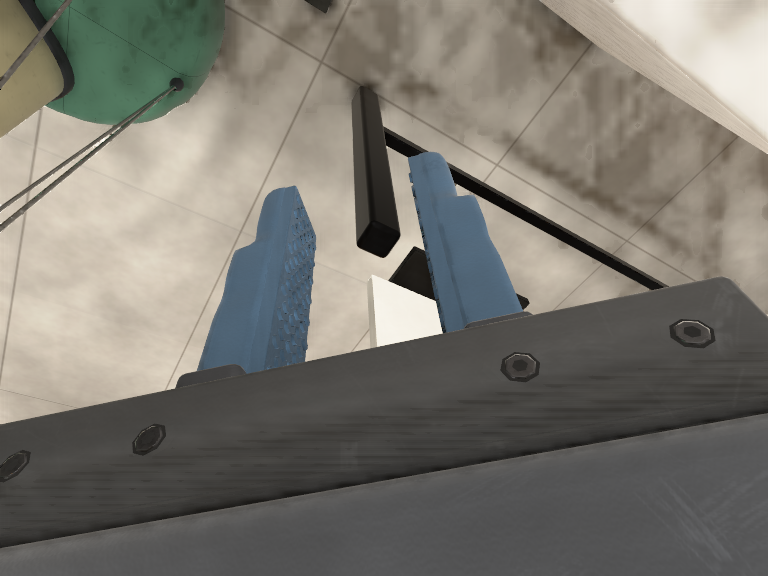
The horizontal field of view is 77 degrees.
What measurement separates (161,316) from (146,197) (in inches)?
19.97

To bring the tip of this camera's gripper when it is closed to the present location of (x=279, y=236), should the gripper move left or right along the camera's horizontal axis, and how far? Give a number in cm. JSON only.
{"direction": "left", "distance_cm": 1.9}

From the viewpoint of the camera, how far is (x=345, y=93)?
4.319 feet

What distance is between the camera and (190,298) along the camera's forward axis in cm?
174.6

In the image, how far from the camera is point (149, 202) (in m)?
1.49

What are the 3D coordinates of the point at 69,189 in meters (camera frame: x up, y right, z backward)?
(0.296, -0.946, -1.445)

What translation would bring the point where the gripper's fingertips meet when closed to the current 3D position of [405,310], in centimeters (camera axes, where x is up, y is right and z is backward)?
(-6.0, 3.8, -53.7)

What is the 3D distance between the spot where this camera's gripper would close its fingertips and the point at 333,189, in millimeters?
1388

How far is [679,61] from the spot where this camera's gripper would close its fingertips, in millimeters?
555

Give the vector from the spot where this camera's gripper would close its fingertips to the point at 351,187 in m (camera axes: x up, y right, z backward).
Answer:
(0.286, -0.094, -1.351)

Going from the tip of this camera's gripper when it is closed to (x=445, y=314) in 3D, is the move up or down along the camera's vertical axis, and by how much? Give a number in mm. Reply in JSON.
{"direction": "down", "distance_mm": 33}

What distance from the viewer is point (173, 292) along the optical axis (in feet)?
5.65

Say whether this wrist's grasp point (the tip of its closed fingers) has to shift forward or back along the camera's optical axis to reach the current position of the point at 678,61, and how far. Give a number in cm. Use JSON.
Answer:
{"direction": "forward", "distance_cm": 38.2}

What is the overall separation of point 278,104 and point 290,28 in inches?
7.70

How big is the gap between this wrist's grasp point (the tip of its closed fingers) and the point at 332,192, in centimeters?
139.3

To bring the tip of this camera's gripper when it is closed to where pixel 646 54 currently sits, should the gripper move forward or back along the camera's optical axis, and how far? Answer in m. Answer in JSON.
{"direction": "forward", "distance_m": 0.499}

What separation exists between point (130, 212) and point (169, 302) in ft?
1.25

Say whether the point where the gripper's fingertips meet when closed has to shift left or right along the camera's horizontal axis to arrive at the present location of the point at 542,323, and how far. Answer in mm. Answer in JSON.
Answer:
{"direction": "right", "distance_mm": 29}

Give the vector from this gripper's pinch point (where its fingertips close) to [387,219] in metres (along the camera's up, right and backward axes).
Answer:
(0.086, 0.013, -0.651)

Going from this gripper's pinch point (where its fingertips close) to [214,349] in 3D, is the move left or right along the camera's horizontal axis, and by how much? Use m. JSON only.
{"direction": "left", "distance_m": 0.026}
